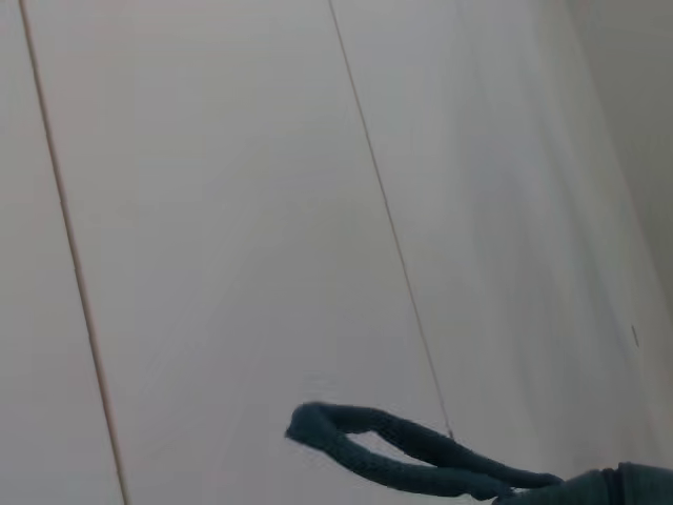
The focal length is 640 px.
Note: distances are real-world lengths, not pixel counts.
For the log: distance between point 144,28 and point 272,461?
That's roughly 346 millimetres.
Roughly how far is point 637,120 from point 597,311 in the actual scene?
It comes to 689 millimetres.
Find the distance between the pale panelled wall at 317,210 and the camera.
The pale panelled wall at 317,210 sits about 603 millimetres away.
